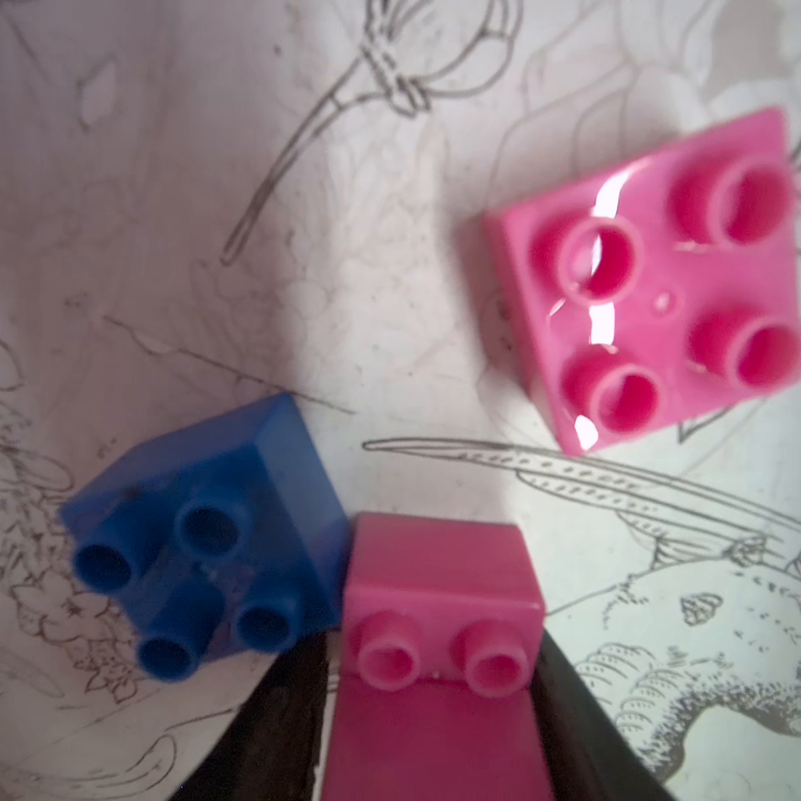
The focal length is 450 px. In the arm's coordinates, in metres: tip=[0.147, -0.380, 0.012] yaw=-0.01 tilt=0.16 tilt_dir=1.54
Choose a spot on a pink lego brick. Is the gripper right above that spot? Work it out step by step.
Pink lego brick: pixel (443, 602)
Spot straight below the gripper: (425, 641)
Error right in the image ≈ 0.003 m
Error up in the image ≈ 0.026 m
Image right, in the arm's axes = (cos(yaw), sin(yaw)) = (cos(-0.01), sin(-0.01)) = (1.000, -0.010)
Image up, in the arm's axes = (-sin(yaw), cos(yaw)) = (0.010, 1.000)
Move = error right * image right + error up * image up = 0.003 * (1.000, -0.010) + 0.026 * (0.010, 1.000) = (0.003, 0.026) m
Target = tip + move = (0.147, -0.380) + (0.003, 0.026) = (0.150, -0.354) m
Length of the move = sqrt(0.003^2 + 0.026^2) = 0.026 m
Lined up (within 0.02 m)? 0.026 >= 0.02, so no
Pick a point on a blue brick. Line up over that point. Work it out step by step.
Blue brick: pixel (207, 526)
Spot straight below the gripper: (425, 641)
Error right in the image ≈ -0.031 m
Error up in the image ≈ 0.041 m
Image right, in the arm's axes = (cos(yaw), sin(yaw)) = (cos(-0.01), sin(-0.01)) = (1.000, -0.010)
Image up, in the arm's axes = (-sin(yaw), cos(yaw)) = (0.010, 1.000)
Move = error right * image right + error up * image up = -0.031 * (1.000, -0.010) + 0.041 * (0.010, 1.000) = (-0.031, 0.041) m
Target = tip + move = (0.147, -0.380) + (-0.031, 0.041) = (0.116, -0.339) m
Length of the move = sqrt((-0.031)^2 + 0.041^2) = 0.051 m
Lined up already (within 0.02 m)? 0.051 >= 0.02, so no
